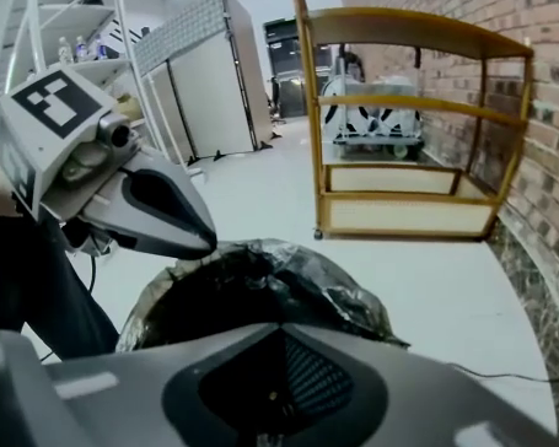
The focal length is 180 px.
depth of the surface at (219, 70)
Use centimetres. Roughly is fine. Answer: 154 cm.
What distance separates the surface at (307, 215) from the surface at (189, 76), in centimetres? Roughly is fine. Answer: 210 cm.
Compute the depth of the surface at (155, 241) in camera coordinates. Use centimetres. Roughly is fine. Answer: 12 cm.
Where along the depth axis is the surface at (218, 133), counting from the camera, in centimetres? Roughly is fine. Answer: 198 cm.
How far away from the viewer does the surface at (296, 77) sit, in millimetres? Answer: 3923 mm.
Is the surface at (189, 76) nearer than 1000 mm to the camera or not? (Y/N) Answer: N.
